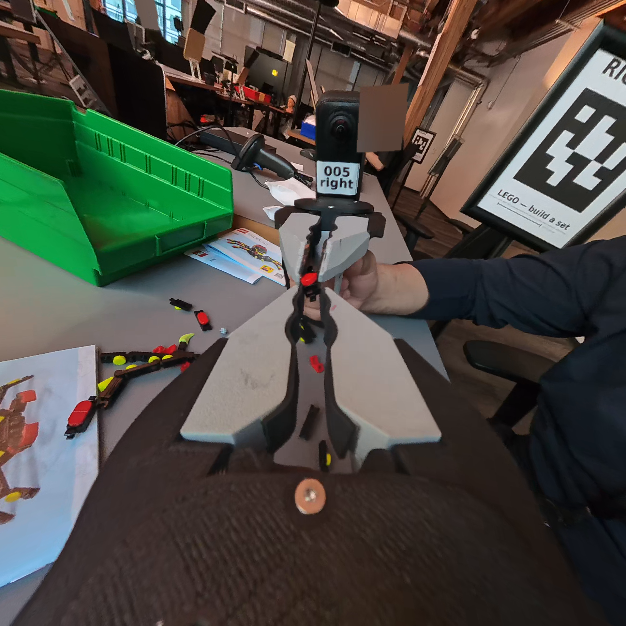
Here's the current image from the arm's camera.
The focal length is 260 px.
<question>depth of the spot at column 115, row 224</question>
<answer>Estimated at 35.3 cm.</answer>
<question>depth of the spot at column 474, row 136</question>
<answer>Estimated at 493.8 cm.</answer>
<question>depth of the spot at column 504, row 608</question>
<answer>Estimated at 3.8 cm.</answer>
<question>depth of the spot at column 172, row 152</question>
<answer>Estimated at 37.2 cm.</answer>
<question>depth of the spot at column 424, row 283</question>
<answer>Estimated at 36.0 cm.</answer>
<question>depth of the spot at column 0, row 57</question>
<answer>Estimated at 118.2 cm.</answer>
